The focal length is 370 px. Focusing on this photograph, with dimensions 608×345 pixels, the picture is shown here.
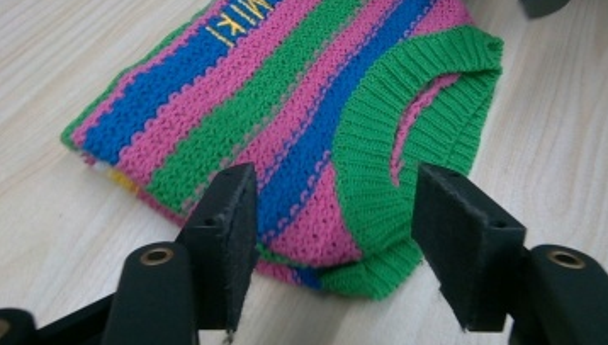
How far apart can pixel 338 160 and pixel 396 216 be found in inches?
1.13

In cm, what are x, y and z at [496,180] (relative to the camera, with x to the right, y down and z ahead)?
(8.0, 0.3, 15.3)

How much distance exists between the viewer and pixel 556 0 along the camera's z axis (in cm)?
13.6

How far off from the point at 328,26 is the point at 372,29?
2.0 centimetres

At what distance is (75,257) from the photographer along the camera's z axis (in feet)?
0.43

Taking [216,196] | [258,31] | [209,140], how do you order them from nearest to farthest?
[216,196]
[209,140]
[258,31]

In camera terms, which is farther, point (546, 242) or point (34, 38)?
point (34, 38)

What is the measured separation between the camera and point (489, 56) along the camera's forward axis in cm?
16.3

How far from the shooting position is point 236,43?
15.2 cm

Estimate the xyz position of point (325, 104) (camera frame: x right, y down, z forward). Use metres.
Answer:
(0.008, -0.027, 0.147)

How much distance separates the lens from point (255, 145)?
5.23 inches

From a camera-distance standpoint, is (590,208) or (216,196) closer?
(216,196)

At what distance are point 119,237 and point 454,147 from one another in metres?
0.14

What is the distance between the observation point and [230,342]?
4.80 inches

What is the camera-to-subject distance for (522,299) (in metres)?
0.07

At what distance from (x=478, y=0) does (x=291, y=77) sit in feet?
0.41

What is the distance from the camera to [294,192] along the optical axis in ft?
0.42

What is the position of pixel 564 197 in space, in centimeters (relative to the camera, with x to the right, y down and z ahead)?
(10.8, 1.0, 15.1)

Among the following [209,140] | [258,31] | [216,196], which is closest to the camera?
[216,196]

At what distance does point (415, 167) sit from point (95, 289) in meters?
0.12

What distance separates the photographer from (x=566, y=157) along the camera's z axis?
0.523 ft

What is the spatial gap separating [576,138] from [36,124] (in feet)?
0.77
